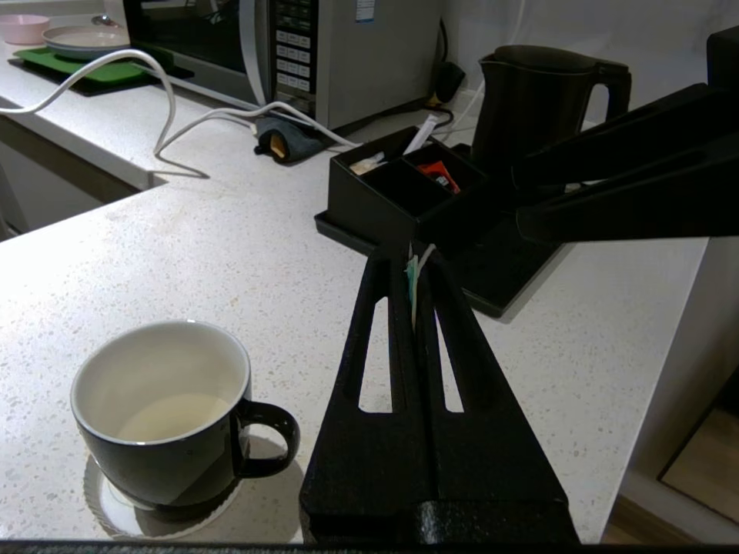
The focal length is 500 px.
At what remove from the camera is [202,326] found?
301 millimetres

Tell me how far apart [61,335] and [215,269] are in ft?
0.49

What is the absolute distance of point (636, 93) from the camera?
841mm

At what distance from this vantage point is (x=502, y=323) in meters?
0.48

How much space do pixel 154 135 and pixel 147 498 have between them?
644 mm

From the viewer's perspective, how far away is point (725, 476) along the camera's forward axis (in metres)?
1.19

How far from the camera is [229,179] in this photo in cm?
66.7

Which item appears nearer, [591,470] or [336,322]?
[591,470]

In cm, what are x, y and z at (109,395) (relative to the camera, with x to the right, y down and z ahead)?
(-14.7, 6.7, 28.1)

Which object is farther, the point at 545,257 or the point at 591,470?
the point at 545,257

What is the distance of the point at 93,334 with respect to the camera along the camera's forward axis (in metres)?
0.41

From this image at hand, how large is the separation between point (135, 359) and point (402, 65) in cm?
72.7

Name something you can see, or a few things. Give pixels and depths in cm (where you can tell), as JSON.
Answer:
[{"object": "black tray", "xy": [485, 285], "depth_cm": 50.6}, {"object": "black cup", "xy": [166, 418], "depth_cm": 31.3}, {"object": "black kettle", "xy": [539, 101], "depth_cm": 56.8}, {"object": "sachet box", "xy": [400, 191]}]

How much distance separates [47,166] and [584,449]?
3.099ft

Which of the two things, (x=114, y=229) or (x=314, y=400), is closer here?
(x=314, y=400)

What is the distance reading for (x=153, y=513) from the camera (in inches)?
11.26

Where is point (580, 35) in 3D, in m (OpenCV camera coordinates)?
(0.351, -0.403, 0.841)

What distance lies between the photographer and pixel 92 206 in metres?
0.85
